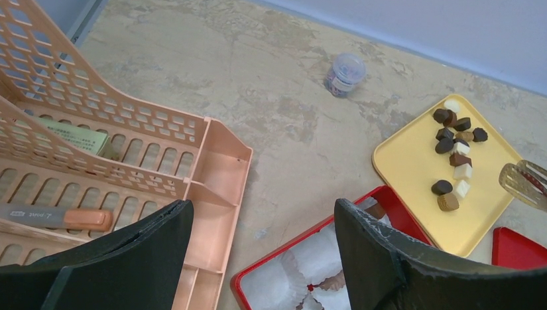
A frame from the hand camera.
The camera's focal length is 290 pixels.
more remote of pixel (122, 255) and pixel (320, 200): pixel (320, 200)
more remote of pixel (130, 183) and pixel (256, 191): pixel (256, 191)
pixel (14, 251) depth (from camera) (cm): 31.3
